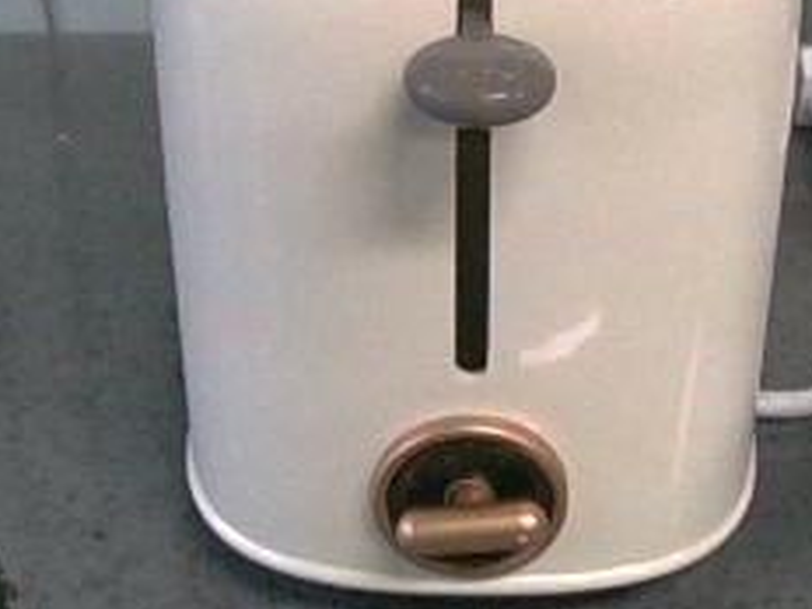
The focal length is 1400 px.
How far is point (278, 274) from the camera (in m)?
0.265
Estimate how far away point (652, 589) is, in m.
0.318
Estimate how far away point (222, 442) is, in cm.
29.6
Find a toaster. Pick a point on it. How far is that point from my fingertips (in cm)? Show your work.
Where the fingertips would meet: at (585, 512), depth ≈ 10.2 cm
Toaster: at (481, 61), depth ≈ 22.2 cm
Ahead = object depth − fingertip depth = 22.2 − 10.2 = 12.0 cm
Right of the fingertips ≈ -0.4 cm
Down from the fingertips ≈ -5.0 cm
Distance = √(ahead² + right² + down²) = √(12.0² + (-0.4)² + (-5.0)²) = 13.0 cm
